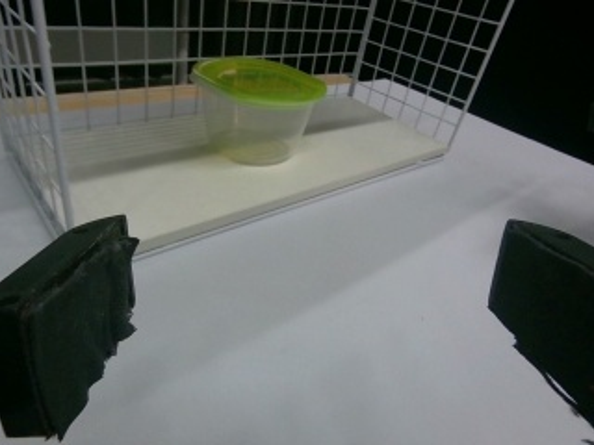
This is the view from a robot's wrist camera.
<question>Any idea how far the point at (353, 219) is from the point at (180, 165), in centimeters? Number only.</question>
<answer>14.2</answer>
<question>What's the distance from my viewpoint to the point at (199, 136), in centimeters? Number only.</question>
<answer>35.8</answer>
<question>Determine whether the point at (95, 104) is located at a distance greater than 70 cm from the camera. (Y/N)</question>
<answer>N</answer>
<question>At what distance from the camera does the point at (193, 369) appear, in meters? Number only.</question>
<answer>0.188</answer>
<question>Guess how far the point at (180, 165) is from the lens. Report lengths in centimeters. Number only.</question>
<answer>31.1</answer>
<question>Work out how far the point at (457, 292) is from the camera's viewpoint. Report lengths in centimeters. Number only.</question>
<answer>27.6</answer>
